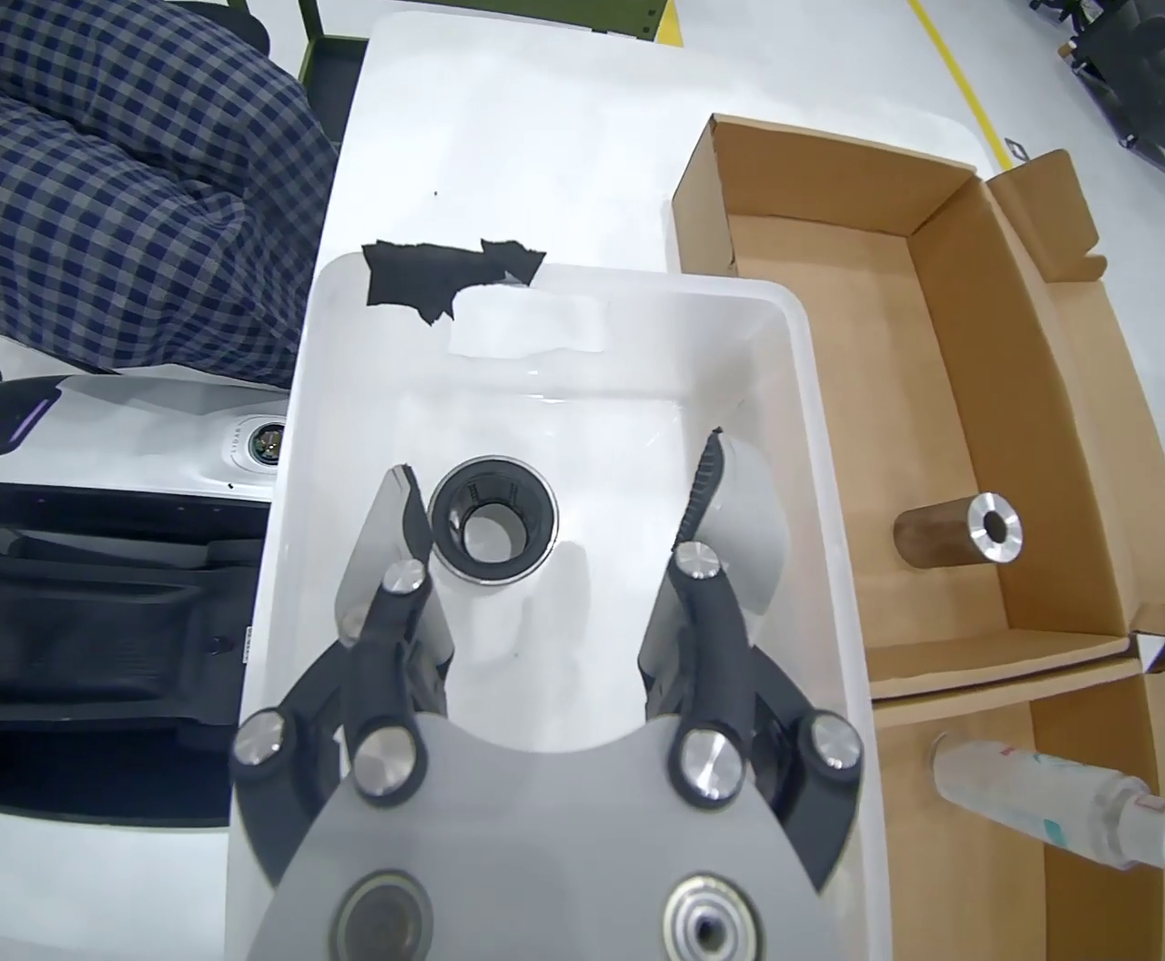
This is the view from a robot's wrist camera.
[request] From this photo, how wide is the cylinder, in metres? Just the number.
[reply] 0.038
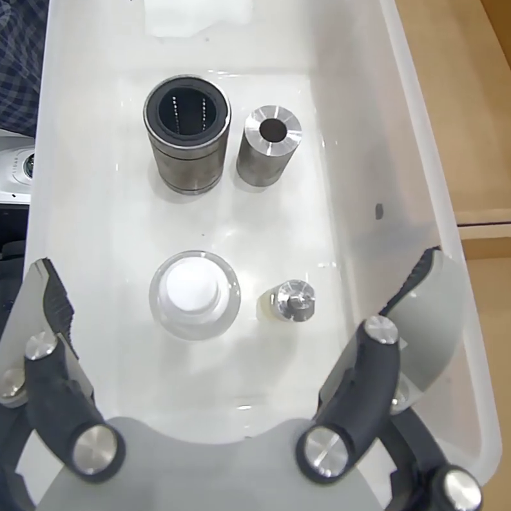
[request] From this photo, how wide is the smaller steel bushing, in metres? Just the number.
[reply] 0.035
